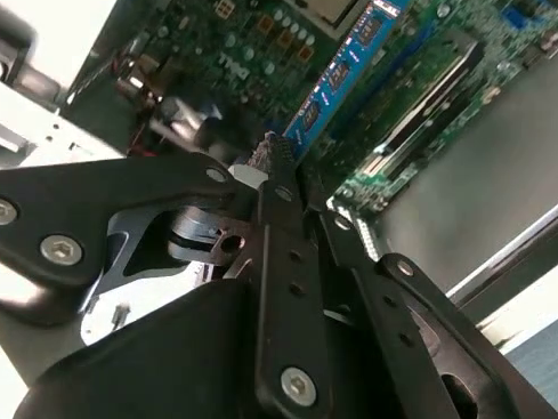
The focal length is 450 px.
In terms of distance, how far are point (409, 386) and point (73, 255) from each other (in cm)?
6.0

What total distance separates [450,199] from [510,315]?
0.229 meters

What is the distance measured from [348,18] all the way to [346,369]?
29.6 centimetres

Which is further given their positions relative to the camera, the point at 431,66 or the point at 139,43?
the point at 139,43

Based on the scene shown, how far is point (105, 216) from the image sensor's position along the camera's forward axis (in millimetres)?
85

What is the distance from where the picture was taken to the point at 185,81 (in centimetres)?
29.0

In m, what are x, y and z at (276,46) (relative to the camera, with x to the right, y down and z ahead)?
(-0.002, -0.123, 0.337)

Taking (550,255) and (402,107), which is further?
(402,107)

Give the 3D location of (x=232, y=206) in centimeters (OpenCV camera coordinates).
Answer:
(-1.2, -0.1, 11.8)

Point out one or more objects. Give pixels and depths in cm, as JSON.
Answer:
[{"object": "ram", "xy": [346, 65], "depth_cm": 15.3}, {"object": "motherboard", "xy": [232, 31], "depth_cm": 33.0}]

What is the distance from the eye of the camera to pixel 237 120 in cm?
30.5

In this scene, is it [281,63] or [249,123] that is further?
[281,63]

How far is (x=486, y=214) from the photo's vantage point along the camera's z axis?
317 millimetres

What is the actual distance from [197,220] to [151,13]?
0.269m

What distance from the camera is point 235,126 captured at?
289mm

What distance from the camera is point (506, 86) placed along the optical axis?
36.1cm

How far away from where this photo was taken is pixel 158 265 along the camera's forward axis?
110 millimetres

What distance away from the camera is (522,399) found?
94 mm
